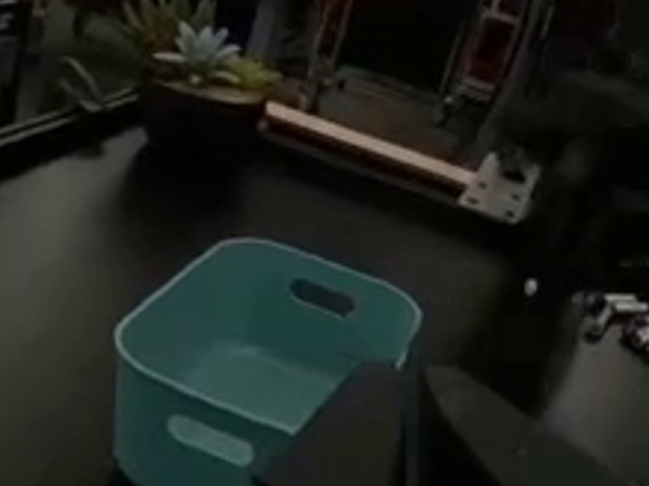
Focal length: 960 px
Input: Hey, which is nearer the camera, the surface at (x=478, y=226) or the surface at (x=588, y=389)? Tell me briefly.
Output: The surface at (x=588, y=389) is nearer.
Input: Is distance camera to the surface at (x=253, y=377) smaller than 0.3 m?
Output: No
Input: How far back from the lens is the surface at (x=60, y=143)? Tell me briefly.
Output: Approximately 0.704 m.
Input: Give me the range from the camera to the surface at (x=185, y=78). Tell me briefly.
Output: I'd estimate 0.708 m.
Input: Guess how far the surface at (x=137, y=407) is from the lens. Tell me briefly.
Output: Depth: 0.357 m.
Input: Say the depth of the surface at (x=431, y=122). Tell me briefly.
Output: The surface at (x=431, y=122) sits about 3.483 m away.
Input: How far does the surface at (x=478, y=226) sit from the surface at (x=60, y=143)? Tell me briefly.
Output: Roughly 0.333 m.
